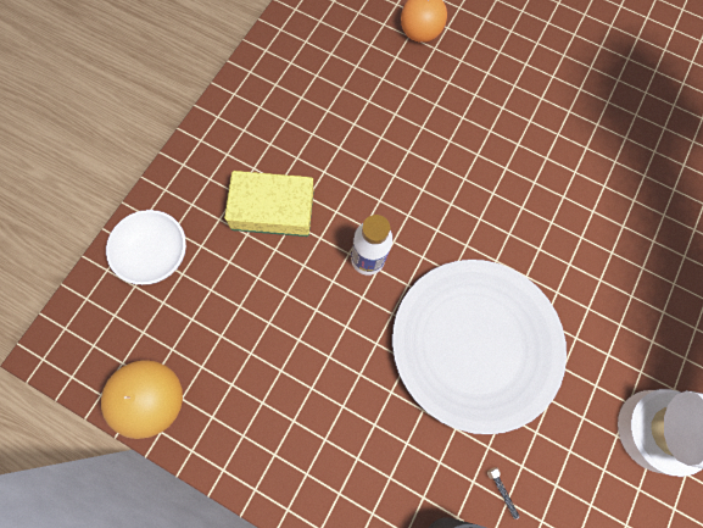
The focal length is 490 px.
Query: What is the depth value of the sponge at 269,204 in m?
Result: 0.605
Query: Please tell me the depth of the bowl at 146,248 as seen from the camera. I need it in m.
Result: 0.617
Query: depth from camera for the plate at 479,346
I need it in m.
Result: 0.602
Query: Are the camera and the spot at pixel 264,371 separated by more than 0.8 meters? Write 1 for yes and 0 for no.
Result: 0
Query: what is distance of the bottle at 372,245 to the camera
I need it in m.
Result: 0.539
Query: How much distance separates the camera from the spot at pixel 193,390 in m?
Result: 0.572
